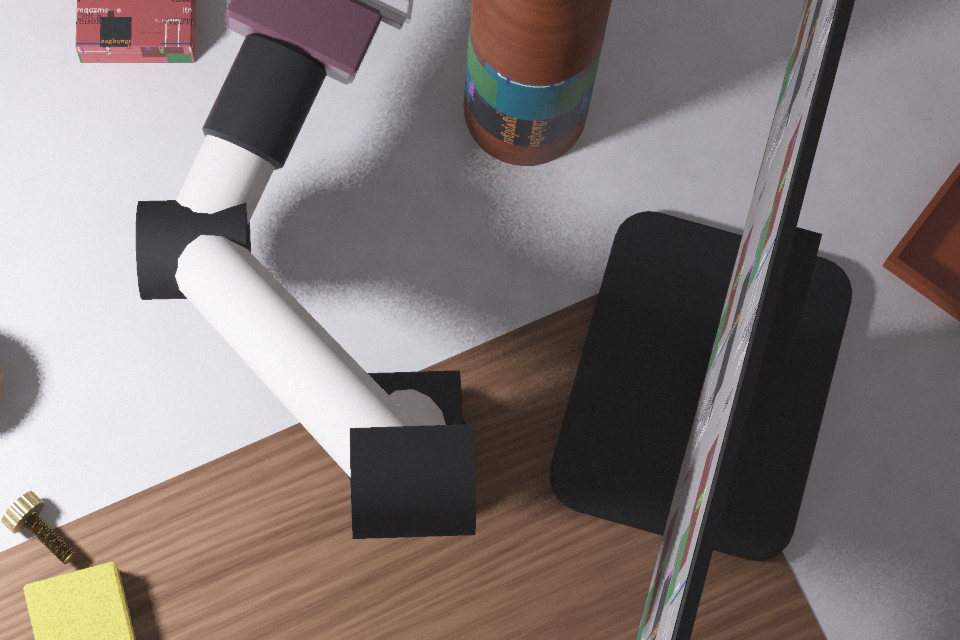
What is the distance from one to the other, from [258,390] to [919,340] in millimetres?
458

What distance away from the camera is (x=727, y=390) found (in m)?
1.318

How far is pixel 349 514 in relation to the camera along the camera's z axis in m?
1.653

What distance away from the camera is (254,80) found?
1.570 metres

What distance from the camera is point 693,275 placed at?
5.571ft

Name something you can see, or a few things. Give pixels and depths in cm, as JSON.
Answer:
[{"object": "bolt", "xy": [30, 519], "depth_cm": 162.6}]

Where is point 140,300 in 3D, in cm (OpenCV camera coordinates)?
(-23.4, -1.3, 169.1)

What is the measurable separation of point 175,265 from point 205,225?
3.2 cm

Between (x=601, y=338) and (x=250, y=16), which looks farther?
(x=601, y=338)

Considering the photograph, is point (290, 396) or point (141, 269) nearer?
point (290, 396)

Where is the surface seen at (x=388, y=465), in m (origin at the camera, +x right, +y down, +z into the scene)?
(-0.051, 0.081, 1.371)

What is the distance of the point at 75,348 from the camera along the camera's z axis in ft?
5.510

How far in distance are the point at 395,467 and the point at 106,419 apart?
1.183ft

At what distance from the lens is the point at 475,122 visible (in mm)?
1700

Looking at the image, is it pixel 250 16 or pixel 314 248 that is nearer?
pixel 250 16

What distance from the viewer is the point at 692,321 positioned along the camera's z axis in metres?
1.689

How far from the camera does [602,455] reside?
5.447ft

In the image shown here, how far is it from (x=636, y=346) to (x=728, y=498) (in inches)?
4.80
